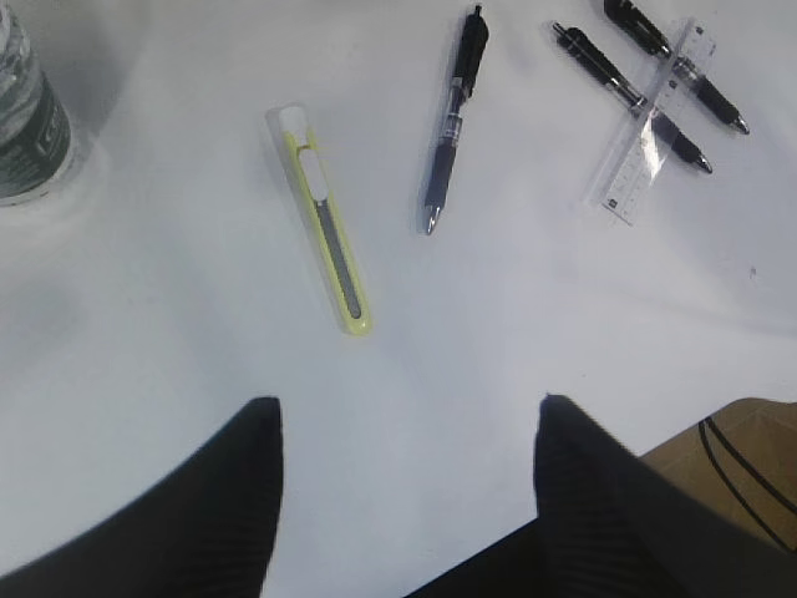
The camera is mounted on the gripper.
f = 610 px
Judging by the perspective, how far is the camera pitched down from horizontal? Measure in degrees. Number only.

71

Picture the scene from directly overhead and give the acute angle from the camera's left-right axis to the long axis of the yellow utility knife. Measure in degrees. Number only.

70

